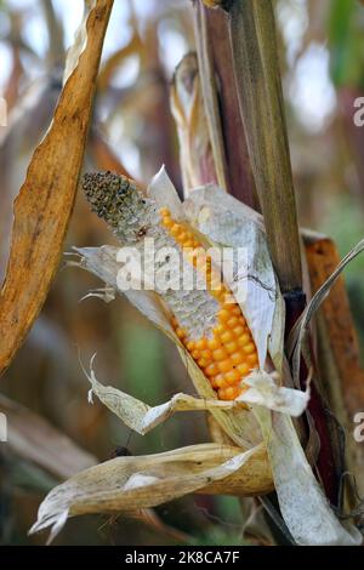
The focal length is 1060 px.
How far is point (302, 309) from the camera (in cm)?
73.7
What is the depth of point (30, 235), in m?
0.739
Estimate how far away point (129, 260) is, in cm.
73.3
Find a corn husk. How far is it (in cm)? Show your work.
Pixel: (153, 483)
Edge pixels: (41, 505), (265, 461)
Apparent size = sqrt((265 - 41)**2 + (505 - 461)**2) = 228 px
Actual size ~ 15.0 cm
Depth = focal length * actual size / apparent size = 1060 * 15.0 / 228 = 69.7 cm
